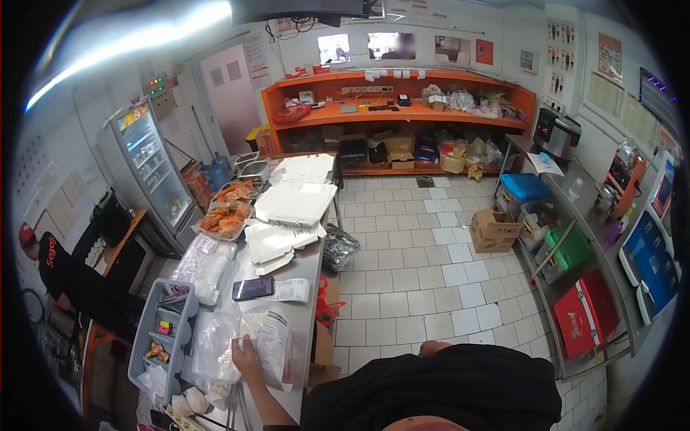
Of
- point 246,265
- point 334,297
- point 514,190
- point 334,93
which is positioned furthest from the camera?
point 334,93

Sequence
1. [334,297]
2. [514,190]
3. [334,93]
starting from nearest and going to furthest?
1. [334,297]
2. [514,190]
3. [334,93]

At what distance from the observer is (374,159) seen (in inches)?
99.25

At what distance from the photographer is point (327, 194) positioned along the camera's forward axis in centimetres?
102.9

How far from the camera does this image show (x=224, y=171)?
2.762 metres

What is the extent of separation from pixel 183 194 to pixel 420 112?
2751mm

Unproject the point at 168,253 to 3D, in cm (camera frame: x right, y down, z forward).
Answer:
(-226.8, 53.4, 202.8)

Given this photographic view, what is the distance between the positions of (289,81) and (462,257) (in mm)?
2506

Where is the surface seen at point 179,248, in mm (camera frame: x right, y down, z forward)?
(-1840, 400, 1830)

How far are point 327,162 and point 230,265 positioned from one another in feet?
2.629

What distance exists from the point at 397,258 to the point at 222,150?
2.884 m

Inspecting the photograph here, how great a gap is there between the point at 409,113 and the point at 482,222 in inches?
49.83

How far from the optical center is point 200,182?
212.5 centimetres

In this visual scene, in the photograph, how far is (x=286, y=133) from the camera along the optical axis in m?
2.258

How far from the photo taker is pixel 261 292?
71.1 cm

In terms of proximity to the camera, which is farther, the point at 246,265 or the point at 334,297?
the point at 334,297

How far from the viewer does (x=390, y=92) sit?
8.060 ft

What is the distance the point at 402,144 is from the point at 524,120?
66.20 inches

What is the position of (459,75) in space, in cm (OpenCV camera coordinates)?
(119.1, -147.6, 186.5)

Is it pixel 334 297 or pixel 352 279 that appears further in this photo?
pixel 352 279

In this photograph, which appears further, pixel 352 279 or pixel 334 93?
pixel 334 93

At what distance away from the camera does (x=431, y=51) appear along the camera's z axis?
2173mm

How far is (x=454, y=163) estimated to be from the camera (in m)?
2.224
